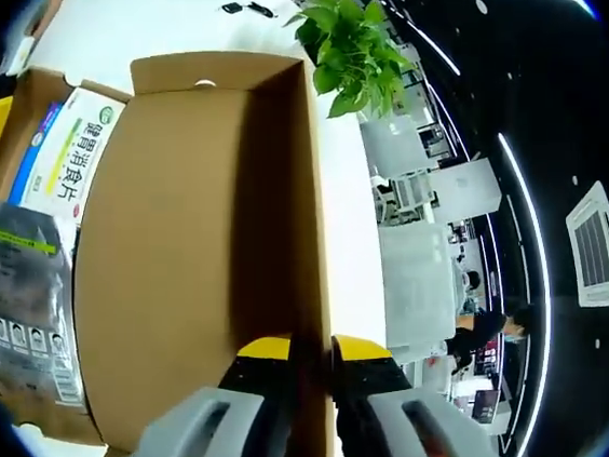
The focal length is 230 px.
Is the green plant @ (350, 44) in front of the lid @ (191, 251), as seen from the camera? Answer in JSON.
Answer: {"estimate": false}
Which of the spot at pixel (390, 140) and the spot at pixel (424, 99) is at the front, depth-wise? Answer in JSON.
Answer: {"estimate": "spot at pixel (390, 140)"}
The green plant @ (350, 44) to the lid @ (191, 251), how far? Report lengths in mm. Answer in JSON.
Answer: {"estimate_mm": 472}
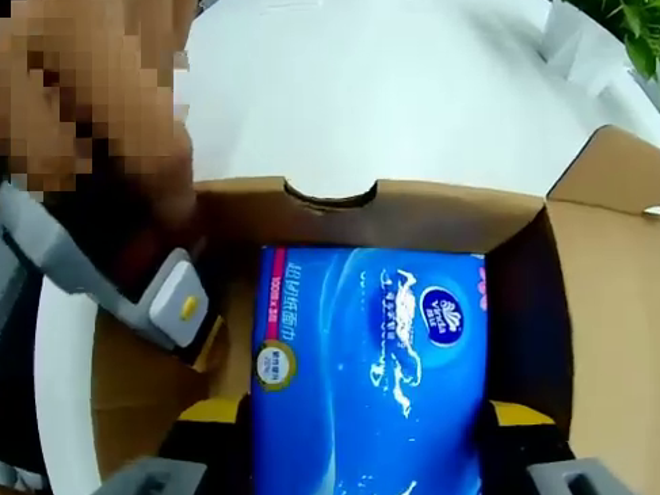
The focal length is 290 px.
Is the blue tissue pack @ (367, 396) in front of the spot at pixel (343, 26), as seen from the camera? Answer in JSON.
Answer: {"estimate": true}
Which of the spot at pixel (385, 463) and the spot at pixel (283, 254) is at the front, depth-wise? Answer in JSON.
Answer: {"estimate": "spot at pixel (385, 463)"}
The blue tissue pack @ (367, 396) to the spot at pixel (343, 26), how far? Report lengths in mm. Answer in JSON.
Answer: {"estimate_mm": 407}
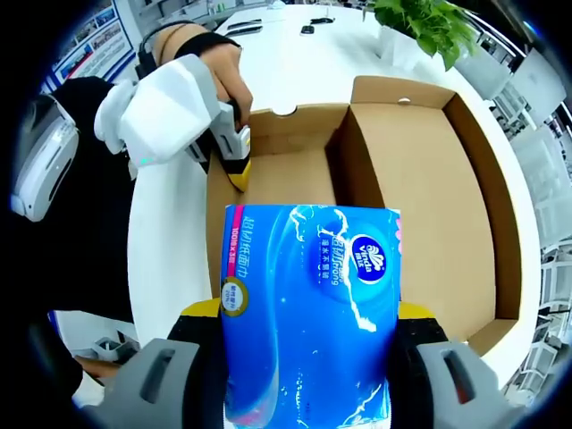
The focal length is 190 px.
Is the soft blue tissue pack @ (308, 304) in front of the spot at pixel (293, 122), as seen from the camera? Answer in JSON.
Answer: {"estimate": true}
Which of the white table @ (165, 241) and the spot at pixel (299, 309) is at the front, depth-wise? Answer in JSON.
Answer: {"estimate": "spot at pixel (299, 309)"}
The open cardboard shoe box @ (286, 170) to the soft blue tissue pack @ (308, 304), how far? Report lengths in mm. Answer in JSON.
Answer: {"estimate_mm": 220}
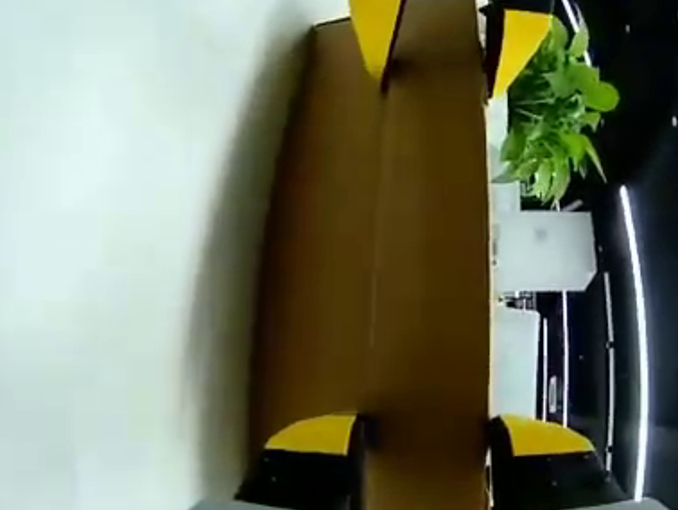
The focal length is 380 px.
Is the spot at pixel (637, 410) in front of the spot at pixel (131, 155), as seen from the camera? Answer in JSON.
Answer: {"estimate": false}
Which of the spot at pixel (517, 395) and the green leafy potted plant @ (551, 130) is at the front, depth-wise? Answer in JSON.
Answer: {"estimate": "green leafy potted plant @ (551, 130)"}
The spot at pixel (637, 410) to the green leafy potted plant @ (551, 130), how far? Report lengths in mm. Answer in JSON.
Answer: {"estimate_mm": 4167}
